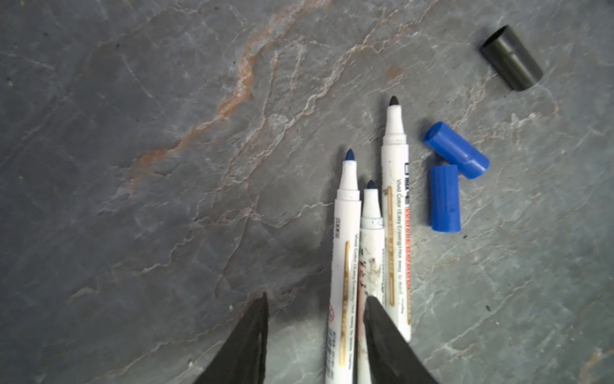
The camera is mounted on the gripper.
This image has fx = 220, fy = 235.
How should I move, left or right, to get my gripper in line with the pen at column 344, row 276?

right

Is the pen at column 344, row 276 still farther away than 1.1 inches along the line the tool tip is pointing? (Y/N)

N

